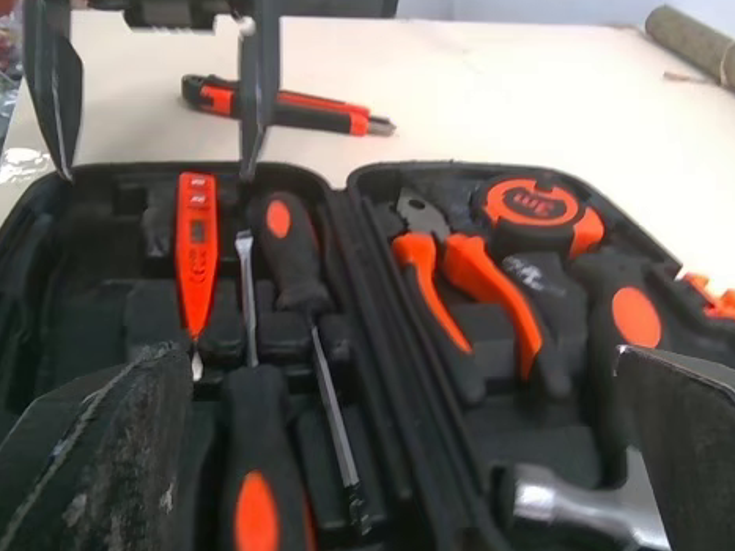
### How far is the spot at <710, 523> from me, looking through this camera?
around 2.9 inches

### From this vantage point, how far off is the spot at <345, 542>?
around 7.1 inches

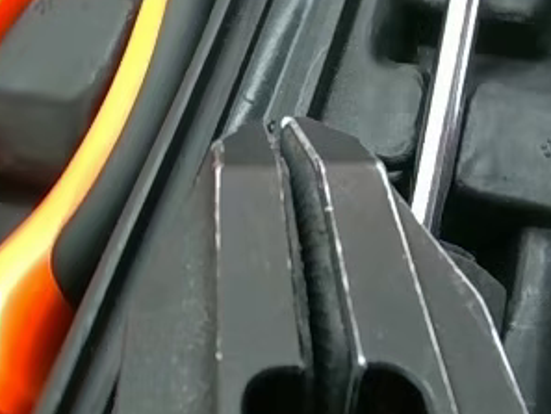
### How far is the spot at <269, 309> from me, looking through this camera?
around 2.5 inches

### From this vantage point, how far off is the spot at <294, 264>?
around 2.7 inches

